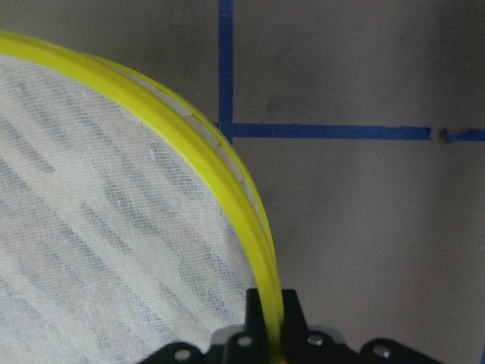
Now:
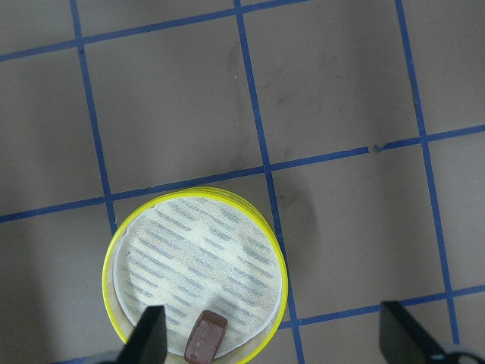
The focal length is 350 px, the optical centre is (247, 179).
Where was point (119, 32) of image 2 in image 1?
out of view
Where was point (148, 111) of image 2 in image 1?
out of view
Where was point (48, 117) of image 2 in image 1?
out of view
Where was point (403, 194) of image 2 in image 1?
[464, 228]
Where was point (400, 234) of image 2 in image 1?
[436, 294]
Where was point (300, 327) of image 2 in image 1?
out of view
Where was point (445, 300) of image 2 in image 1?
out of view
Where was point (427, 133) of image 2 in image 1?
out of view
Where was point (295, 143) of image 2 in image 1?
[292, 90]
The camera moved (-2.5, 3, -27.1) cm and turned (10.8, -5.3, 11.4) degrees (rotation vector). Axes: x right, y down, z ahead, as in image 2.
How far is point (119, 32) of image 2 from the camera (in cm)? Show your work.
In image 1: out of view, so can't triangulate
Depth ≈ 52.4 cm
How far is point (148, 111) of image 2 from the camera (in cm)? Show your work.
In image 1: out of view, so can't triangulate
Depth ≈ 52.7 cm
